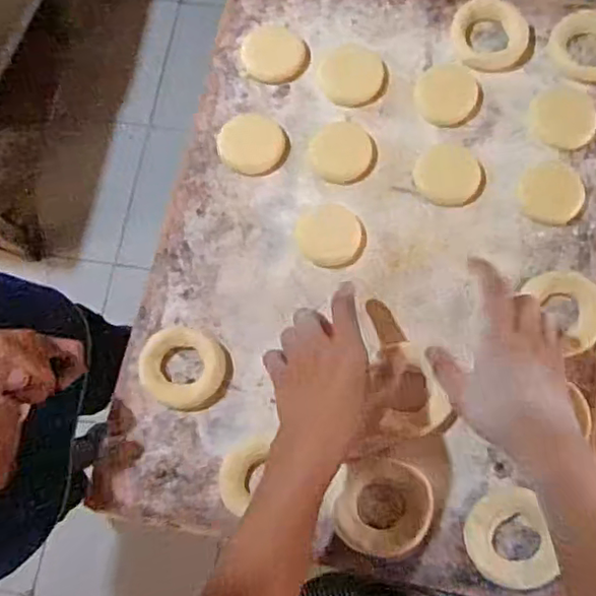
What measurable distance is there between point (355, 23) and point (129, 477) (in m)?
0.503

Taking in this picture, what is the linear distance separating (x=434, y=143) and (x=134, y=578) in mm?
1271

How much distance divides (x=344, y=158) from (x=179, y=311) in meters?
0.219

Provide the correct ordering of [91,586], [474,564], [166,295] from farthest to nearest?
[91,586], [166,295], [474,564]

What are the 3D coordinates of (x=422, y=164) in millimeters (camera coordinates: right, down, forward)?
(122, -129, 599)

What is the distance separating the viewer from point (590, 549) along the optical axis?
404mm

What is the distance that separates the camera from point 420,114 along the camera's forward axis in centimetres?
61.2

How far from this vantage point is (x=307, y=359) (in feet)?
1.596

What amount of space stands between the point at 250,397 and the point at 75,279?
1314mm

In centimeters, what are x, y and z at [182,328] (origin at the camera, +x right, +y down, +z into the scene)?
(-10.6, 2.9, 57.4)

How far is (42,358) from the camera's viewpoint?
0.519 metres

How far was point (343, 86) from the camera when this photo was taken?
633 millimetres

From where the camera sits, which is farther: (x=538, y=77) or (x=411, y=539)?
(x=538, y=77)

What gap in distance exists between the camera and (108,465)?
0.562m

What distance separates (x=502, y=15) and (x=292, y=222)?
0.301 meters

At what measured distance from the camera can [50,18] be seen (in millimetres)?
1607

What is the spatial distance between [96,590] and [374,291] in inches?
49.16

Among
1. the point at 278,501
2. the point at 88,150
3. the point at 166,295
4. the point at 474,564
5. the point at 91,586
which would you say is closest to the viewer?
the point at 278,501

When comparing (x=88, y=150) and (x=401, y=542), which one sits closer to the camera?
(x=401, y=542)

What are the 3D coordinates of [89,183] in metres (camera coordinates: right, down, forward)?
(-0.568, -0.313, 1.741)

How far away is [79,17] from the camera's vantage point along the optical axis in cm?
165.2

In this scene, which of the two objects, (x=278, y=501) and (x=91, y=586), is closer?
(x=278, y=501)

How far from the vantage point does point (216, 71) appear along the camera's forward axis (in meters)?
0.652
